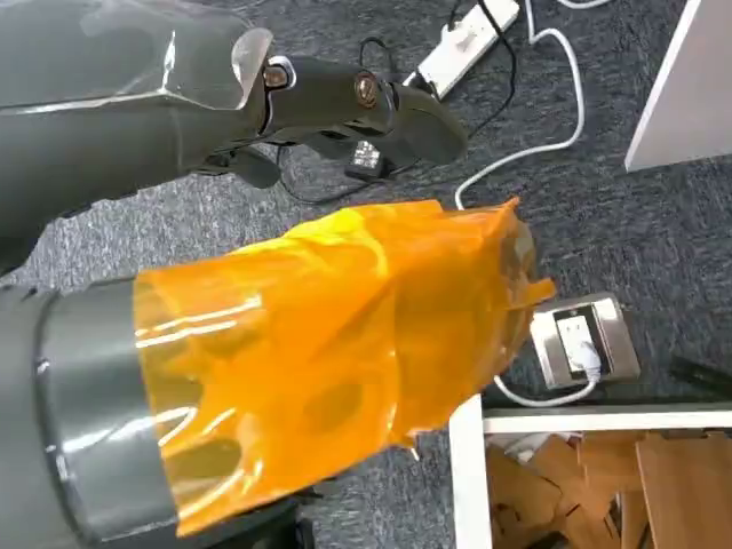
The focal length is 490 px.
What distance separates pixel (575, 150) from pixel (595, 343), in millimeters? No need to be exact. Tell me briefly.
Answer: From pixel (575, 150) to pixel (595, 343) it is 237 mm.
What distance separates pixel (271, 205) from pixel (633, 526), in millimeters? No need to be exact. Tell me briefly.
Answer: From pixel (271, 205) to pixel (633, 526) it is 542 mm.
What distance separates pixel (368, 159) from pixel (559, 92), in millimeters? No need to be exact. Tell me briefly.
Answer: From pixel (368, 159) to pixel (559, 92) it is 257 mm.
Give the depth of pixel (271, 205) relative to the camera. Use millimeters. No need to be exact. Tell me briefly.
Answer: Looking through the camera, pixel (271, 205) is about 643 mm away.
